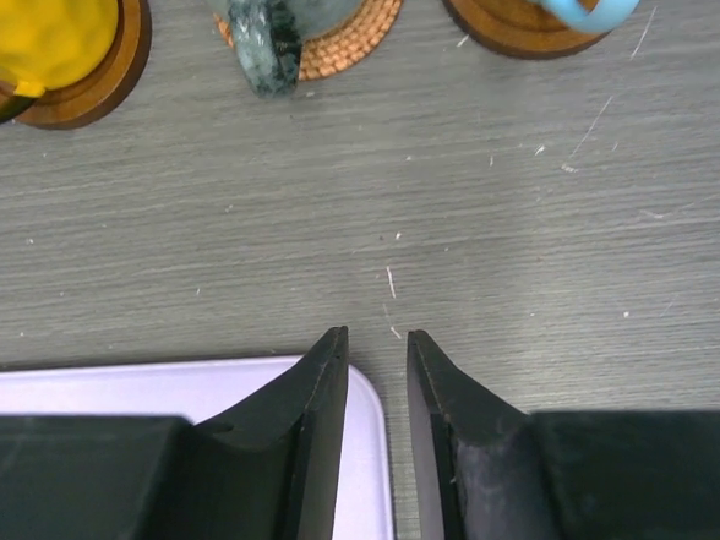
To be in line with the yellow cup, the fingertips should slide 150 millimetres to the left.
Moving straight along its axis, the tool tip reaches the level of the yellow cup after 151 millimetres.
